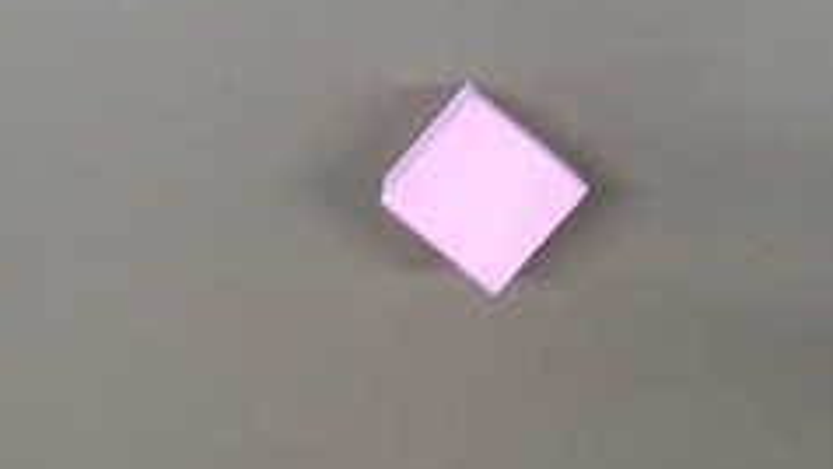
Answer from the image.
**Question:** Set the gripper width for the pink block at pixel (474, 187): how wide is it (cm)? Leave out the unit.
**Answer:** 6.5

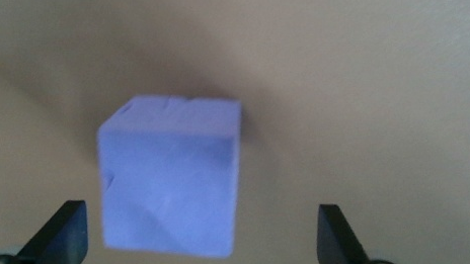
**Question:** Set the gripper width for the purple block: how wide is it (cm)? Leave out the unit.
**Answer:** 6.0

